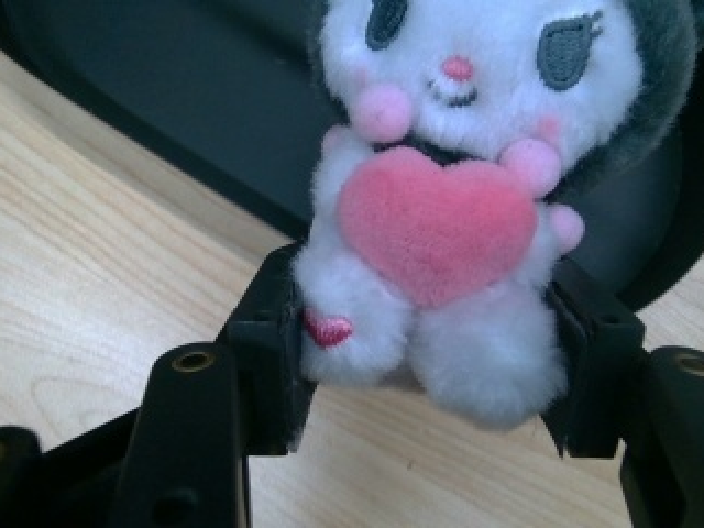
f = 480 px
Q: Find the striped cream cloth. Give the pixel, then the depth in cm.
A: striped cream cloth not visible
